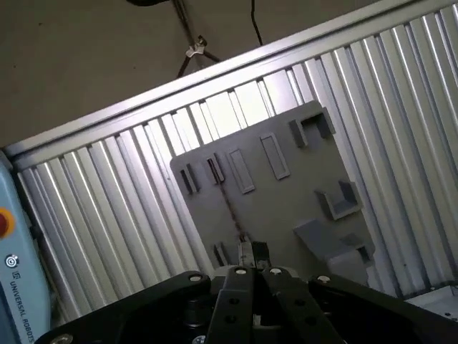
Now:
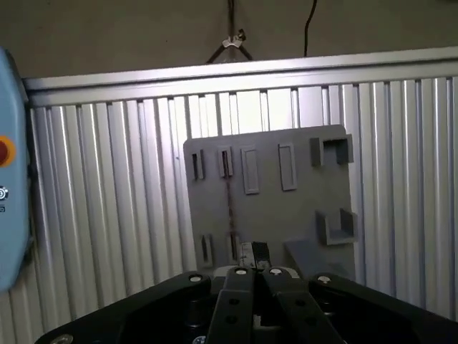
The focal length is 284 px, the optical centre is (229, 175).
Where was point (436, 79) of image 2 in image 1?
[394, 28]
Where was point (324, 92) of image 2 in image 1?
[289, 74]
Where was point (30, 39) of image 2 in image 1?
[6, 105]
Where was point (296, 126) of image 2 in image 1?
[272, 114]
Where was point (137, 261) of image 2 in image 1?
hidden
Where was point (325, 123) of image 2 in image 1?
[300, 103]
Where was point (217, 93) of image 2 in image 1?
[187, 106]
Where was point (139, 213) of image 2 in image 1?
[147, 242]
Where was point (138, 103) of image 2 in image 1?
[116, 138]
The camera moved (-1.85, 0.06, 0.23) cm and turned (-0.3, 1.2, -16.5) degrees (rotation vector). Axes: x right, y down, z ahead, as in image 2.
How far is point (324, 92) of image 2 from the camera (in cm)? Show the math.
Same point in image 1: (289, 74)
Lens distortion: small
Without the rotation = (289, 74) rotated by (0.3, -1.2, 16.5) degrees = (309, 93)
Shift in x = 309 − 324 = -15 px
Pixels from centre = 309 − 229 = 80 px
Depth = (focal length × move right − pixels from centre × move ahead) / shift = (284 × (-1.85) − 80 × 0.23) / (-15) = (-525.4 − 18.4) / (-15) = -543.8 / (-15) = 36.3 cm
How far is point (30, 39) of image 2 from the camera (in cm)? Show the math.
Same point in image 1: (6, 105)
Lens distortion: small
Without the rotation = (6, 105) rotated by (0.3, -1.2, 16.5) degrees = (26, 40)
Shift in x = 26 − 30 = -4 px, too small to triangulate
Depth by eye ≈ 110.1 cm
